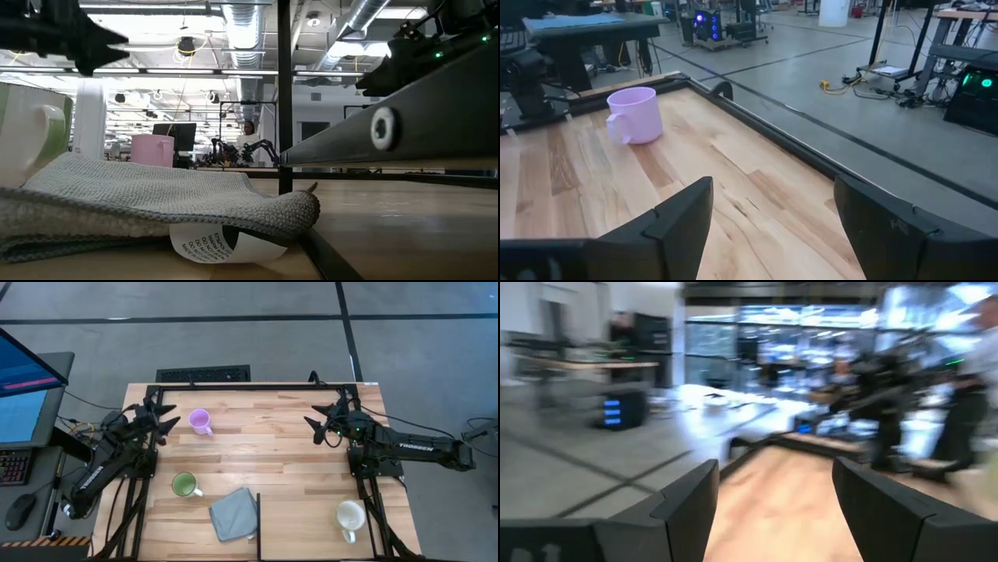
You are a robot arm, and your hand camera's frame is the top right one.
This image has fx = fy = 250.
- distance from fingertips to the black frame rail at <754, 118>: 0.442 m.
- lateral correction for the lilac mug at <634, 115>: Left.
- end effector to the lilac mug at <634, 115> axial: 0.340 m.
